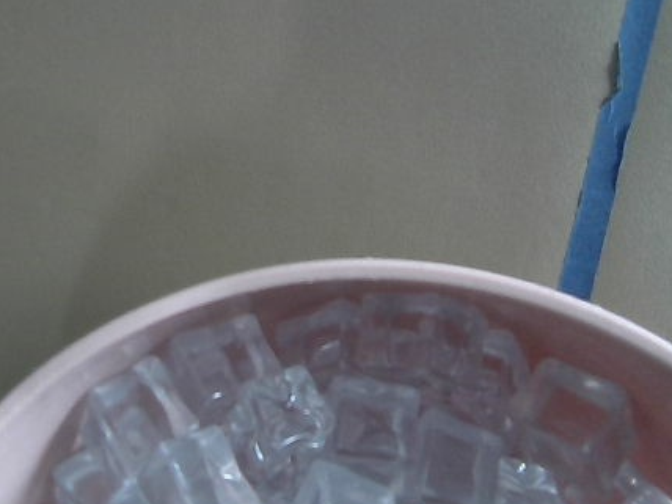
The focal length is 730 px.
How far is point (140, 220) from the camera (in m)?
0.234
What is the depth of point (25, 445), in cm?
16.4
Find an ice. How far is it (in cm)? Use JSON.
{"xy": [374, 410], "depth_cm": 17.9}
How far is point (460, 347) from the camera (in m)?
0.180
